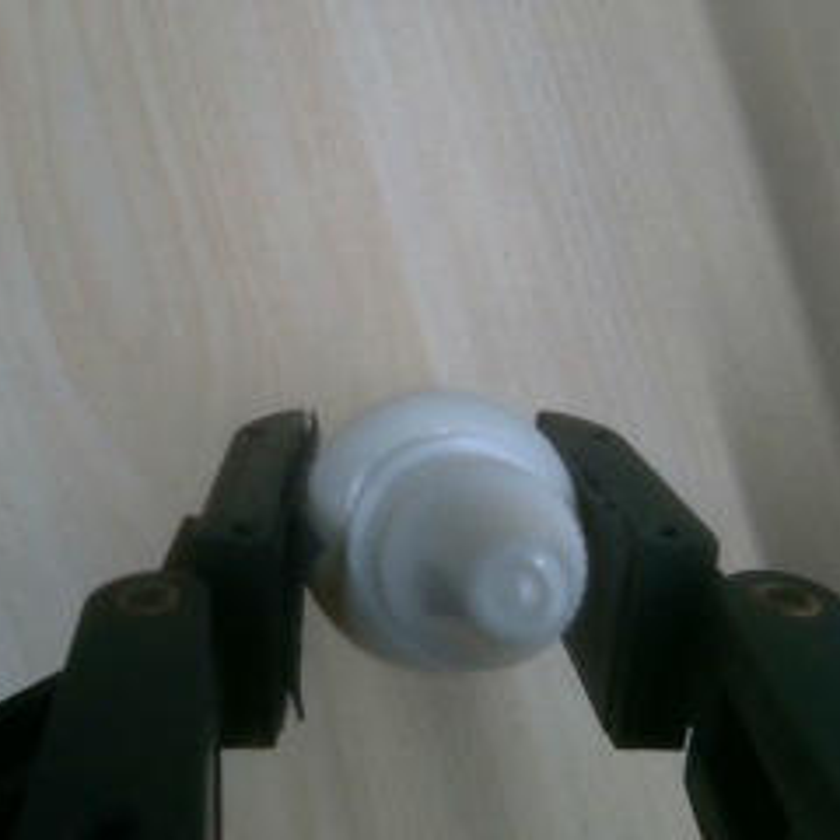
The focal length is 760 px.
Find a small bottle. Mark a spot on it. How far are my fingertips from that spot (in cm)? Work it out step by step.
Where the fingertips would meet: at (408, 463), depth ≈ 11.2 cm
Small bottle: at (449, 568), depth ≈ 7.2 cm
Ahead = object depth - fingertip depth = 7.2 - 11.2 = -4.0 cm
Right of the fingertips ≈ 0.1 cm
Down from the fingertips ≈ 0.7 cm
Distance = √(ahead² + right² + down²) = √((-4.0)² + 0.1² + 0.7²) = 4.1 cm
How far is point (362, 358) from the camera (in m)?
0.131
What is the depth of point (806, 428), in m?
0.135
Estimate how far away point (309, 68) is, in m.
0.132
